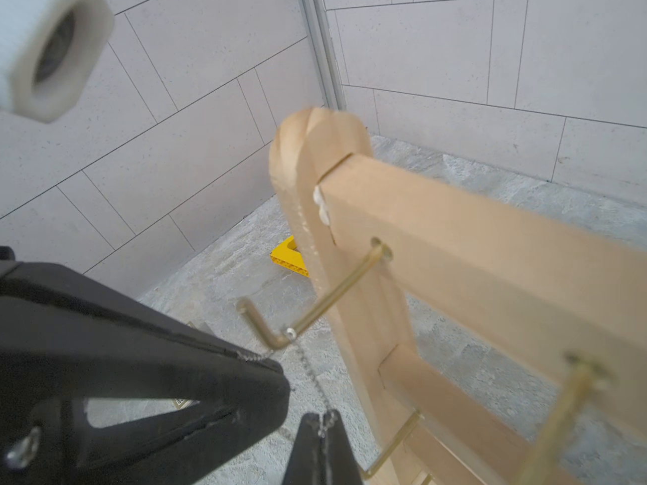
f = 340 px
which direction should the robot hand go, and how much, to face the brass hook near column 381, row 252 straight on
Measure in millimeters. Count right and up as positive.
(14, 50)

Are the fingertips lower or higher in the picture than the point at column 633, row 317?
lower

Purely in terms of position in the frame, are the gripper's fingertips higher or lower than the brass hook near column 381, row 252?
lower

